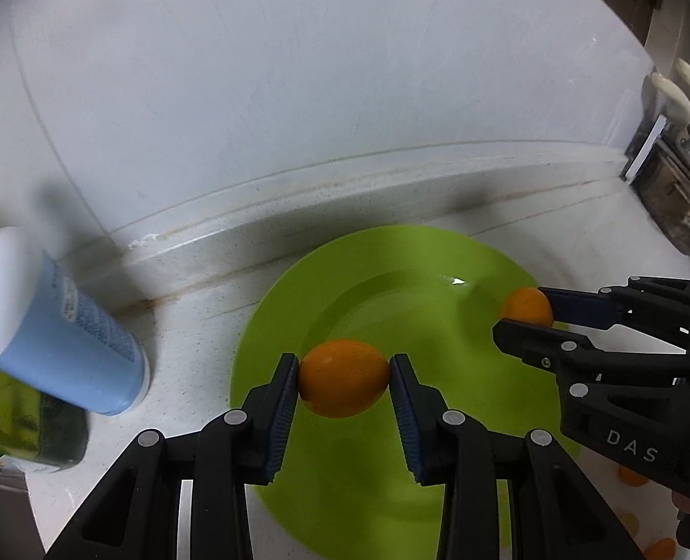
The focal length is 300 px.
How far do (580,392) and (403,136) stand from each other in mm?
181

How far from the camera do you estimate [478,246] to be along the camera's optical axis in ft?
0.67

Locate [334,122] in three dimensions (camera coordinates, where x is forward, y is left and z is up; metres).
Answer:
(0.159, 0.006, 0.093)

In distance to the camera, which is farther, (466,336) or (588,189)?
(588,189)

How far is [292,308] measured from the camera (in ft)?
0.57

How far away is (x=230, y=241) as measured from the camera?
0.599ft

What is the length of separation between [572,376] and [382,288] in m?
0.13

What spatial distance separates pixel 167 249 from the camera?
0.17 m

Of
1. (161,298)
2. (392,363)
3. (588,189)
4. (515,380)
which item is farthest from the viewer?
(588,189)

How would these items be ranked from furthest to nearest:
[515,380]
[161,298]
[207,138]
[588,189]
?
[588,189]
[161,298]
[515,380]
[207,138]

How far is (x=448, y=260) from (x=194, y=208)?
172 mm

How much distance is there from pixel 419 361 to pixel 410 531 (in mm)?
101

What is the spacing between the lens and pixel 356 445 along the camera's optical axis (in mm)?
143

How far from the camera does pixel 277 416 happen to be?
0.08 m

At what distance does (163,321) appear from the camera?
18.4 centimetres

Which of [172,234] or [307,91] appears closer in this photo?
[307,91]

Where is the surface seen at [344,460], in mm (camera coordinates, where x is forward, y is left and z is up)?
(138, 0, -95)

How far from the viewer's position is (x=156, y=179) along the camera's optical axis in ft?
0.45

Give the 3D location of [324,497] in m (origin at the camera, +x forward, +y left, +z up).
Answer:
(0.120, 0.010, -0.108)

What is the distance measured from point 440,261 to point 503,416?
0.368 ft

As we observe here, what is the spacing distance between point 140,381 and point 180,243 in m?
0.09

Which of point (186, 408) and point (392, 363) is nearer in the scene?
point (392, 363)

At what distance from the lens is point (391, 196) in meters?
0.21
